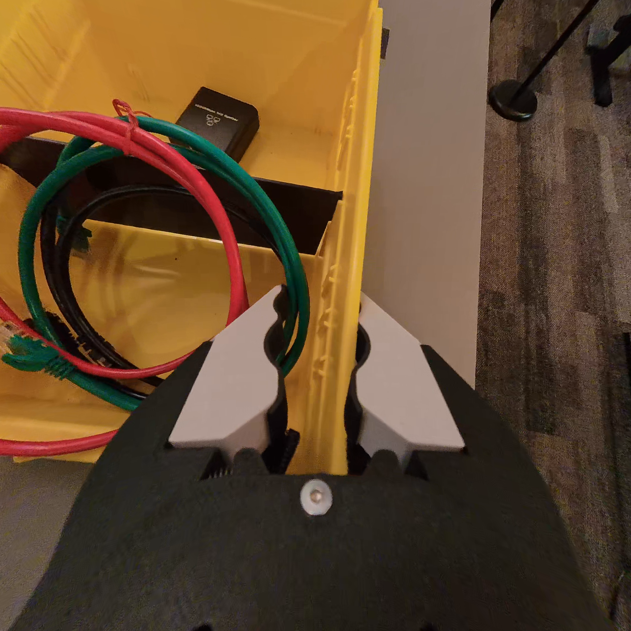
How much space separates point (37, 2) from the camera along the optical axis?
0.160m

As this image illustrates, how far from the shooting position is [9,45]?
0.149 meters

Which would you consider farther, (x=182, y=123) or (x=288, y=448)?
(x=182, y=123)

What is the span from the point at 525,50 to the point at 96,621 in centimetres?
238.1

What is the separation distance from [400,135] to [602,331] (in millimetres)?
1357

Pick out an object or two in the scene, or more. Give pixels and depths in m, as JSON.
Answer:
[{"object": "black divider", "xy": [307, 218], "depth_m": 0.165}, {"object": "yellow bin", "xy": [344, 239], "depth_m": 0.125}, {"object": "small black switch", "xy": [218, 123], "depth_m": 0.214}]

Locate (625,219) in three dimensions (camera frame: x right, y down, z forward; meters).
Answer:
(1.432, -0.445, 1.224)

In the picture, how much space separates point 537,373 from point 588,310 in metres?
0.385

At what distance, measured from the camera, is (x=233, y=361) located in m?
0.085

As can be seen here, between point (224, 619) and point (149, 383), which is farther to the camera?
point (149, 383)

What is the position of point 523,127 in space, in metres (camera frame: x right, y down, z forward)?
(1.027, -0.928, 1.305)

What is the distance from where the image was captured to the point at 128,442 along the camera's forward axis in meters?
0.062

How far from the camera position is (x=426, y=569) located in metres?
0.041

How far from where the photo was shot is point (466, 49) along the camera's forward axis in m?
0.305

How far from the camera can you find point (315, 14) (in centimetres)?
17.5

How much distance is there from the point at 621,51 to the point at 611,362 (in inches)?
64.32

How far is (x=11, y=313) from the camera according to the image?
0.147 m

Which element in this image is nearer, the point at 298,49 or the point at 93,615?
the point at 93,615
